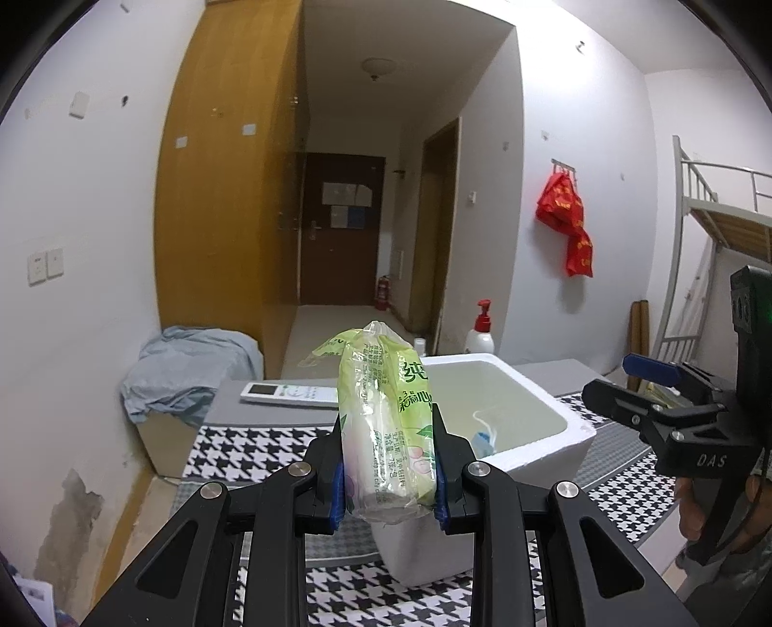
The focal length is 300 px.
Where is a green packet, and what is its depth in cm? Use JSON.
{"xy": [384, 395], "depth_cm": 10.0}
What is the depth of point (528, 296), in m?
1.52
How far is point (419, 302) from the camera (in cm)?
303.8
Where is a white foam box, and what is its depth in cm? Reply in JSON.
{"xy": [543, 441], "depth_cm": 19.0}
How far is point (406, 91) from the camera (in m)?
2.24
